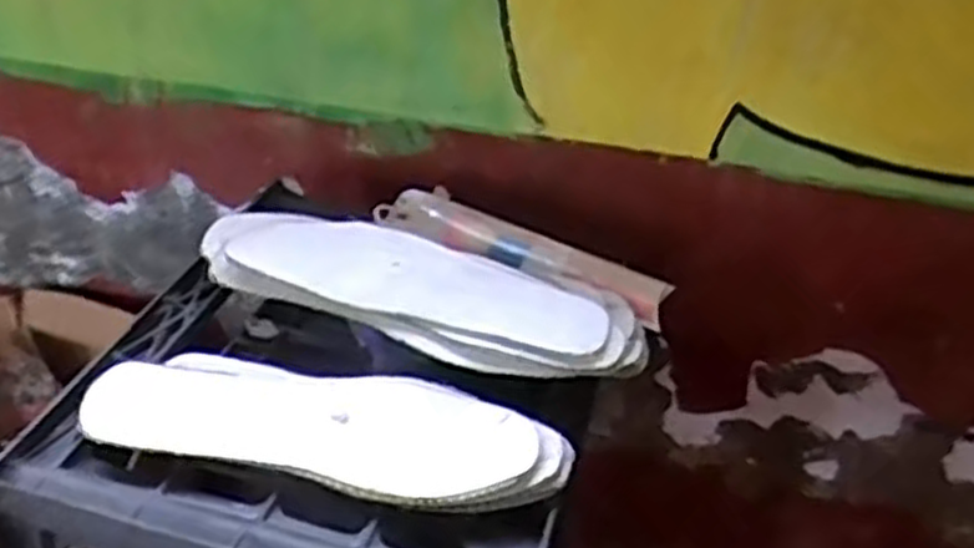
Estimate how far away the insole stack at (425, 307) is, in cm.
57.9
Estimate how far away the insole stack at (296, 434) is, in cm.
50.6
